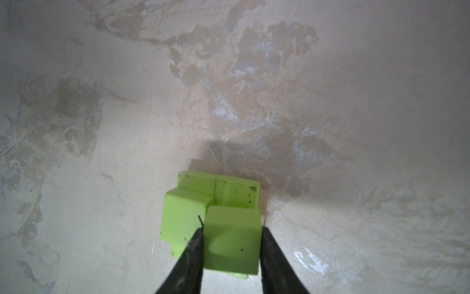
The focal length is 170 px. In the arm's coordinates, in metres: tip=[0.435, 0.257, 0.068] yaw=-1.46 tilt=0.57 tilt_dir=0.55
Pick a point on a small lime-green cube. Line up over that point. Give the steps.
Small lime-green cube: at (232, 225)
Where the gripper would land: (230, 239)
Error right in the picture: about 0.004 m
Error up in the picture: about 0.013 m
Picture right, in the arm's axes = (cos(yaw), sin(yaw)) = (cos(-1.46), sin(-1.46)) = (0.111, -0.994)
Picture up, in the arm's axes = (-sin(yaw), cos(yaw)) = (0.994, 0.111)
Move = error right * picture right + error up * picture up = 0.004 * (0.111, -0.994) + 0.013 * (0.994, 0.111) = (0.013, -0.003) m
Target = tip + move = (0.435, 0.257) + (0.013, -0.003) = (0.448, 0.254) m
Length of the move = sqrt(0.013^2 + (-0.003)^2) = 0.013 m
Lined up before the move (within 0.02 m)? 0.013 < 0.02, so yes
